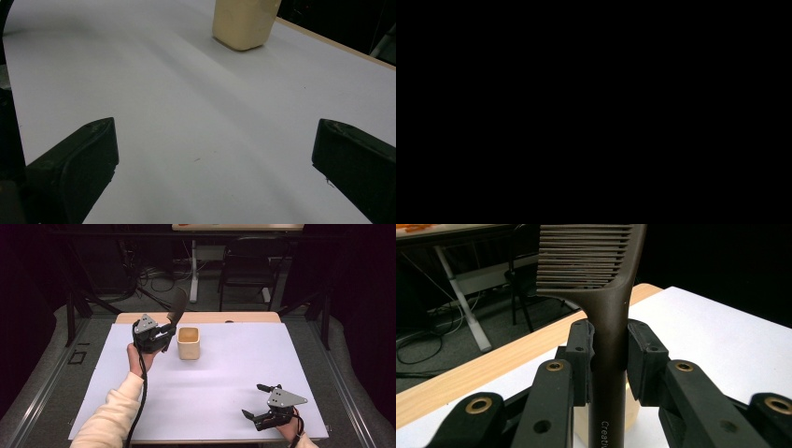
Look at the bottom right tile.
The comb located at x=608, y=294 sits 10 cm from the camera.
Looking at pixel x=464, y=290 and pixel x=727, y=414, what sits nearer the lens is pixel x=727, y=414.
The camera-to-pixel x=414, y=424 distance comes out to 28 cm.
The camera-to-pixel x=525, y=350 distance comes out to 42 cm.
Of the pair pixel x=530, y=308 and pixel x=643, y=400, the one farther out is pixel x=530, y=308.
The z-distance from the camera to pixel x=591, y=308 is 10 cm.
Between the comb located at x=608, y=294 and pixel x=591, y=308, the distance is 1 cm.
